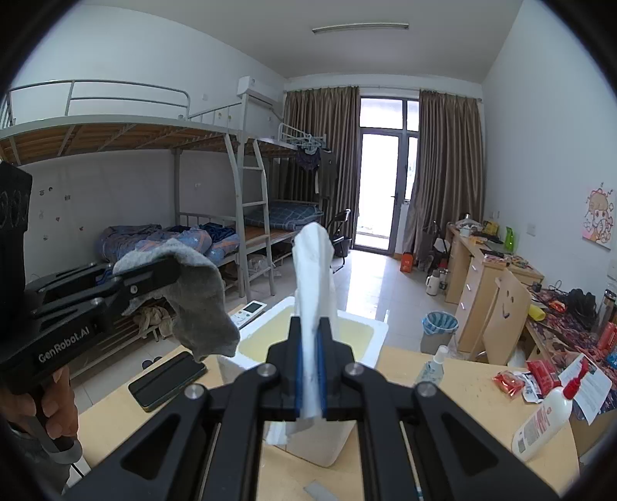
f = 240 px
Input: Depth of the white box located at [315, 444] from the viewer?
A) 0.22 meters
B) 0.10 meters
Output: A
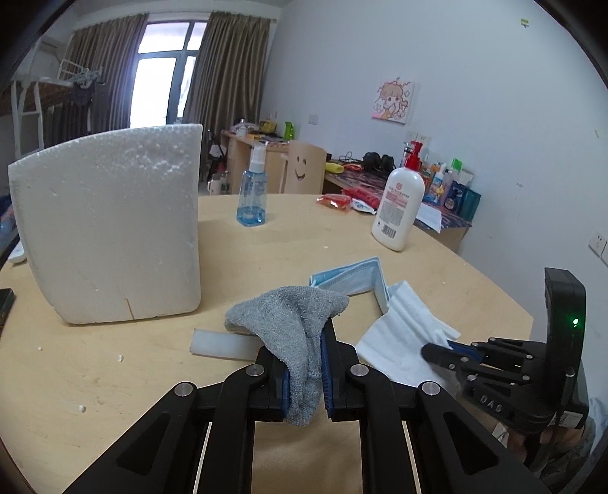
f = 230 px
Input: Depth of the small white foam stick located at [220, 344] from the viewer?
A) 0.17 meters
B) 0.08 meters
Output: A
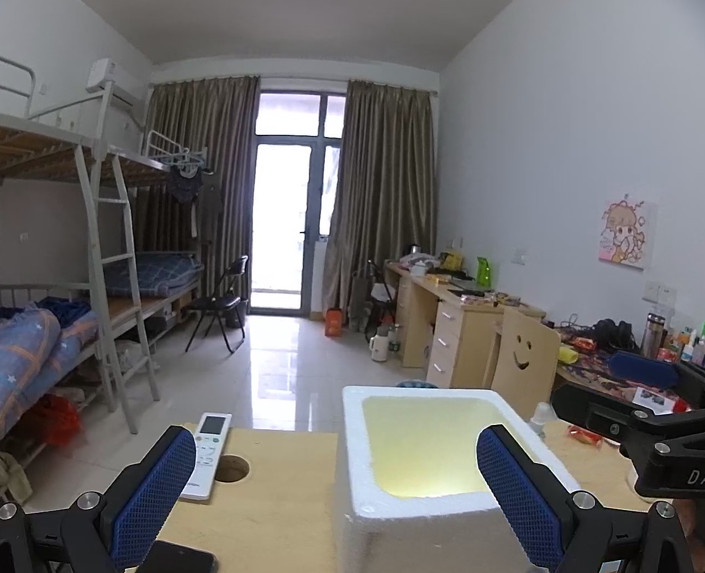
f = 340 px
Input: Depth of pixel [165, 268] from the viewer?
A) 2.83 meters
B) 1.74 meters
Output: A
